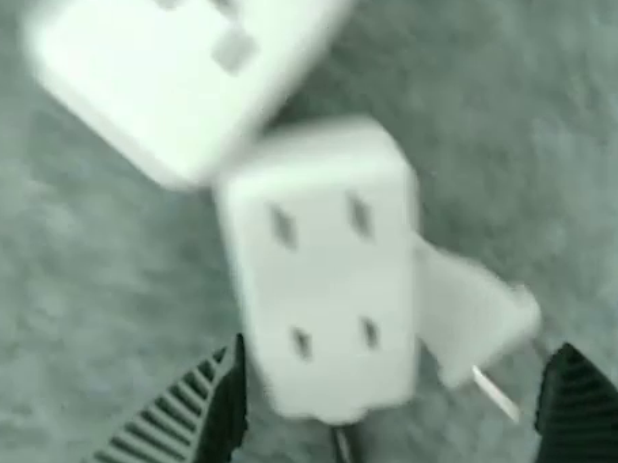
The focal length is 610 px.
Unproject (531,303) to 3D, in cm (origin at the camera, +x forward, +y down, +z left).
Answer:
(13.8, 1.6, -5.0)

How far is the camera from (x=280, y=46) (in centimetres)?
9.4

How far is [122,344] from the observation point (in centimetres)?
12.1

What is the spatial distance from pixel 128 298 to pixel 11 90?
4.3 centimetres

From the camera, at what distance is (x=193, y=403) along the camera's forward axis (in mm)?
102

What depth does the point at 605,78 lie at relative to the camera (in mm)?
134

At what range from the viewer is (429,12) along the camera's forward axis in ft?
0.405

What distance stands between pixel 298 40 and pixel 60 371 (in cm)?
7.7

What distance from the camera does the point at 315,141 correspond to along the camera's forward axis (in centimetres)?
10.5

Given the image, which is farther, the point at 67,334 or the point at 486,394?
the point at 486,394

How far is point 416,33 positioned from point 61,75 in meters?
0.069

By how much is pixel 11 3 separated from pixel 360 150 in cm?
6.6

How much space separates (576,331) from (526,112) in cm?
5.2

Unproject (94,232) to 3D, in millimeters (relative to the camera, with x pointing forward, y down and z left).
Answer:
(116, 0, 41)

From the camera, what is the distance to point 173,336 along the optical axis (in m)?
0.122

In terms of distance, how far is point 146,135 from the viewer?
0.091 metres

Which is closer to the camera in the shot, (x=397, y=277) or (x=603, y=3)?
(x=397, y=277)

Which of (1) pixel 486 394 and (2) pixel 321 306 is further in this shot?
(1) pixel 486 394

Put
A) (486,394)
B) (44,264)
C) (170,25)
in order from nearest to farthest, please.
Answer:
1. (170,25)
2. (44,264)
3. (486,394)

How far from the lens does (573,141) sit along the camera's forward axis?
13.4 cm

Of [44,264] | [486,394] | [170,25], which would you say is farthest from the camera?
[486,394]

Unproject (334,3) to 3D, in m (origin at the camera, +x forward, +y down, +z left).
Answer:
(0.096, -0.035, -0.004)

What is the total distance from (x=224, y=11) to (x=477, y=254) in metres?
0.075
